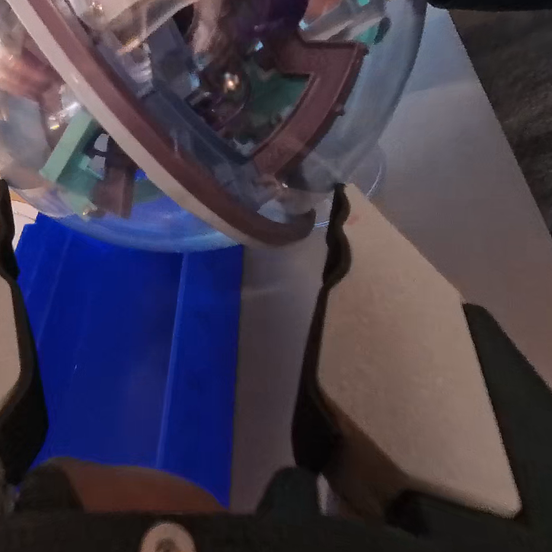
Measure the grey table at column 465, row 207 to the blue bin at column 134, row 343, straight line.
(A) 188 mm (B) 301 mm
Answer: B
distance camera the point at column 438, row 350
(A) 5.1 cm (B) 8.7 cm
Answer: B
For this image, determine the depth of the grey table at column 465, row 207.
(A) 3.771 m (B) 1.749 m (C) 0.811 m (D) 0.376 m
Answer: D
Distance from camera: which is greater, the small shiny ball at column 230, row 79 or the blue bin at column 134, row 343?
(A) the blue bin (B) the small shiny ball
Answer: A
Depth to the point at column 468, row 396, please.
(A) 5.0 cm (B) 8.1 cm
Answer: B
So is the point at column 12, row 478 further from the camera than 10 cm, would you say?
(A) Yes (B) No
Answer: B
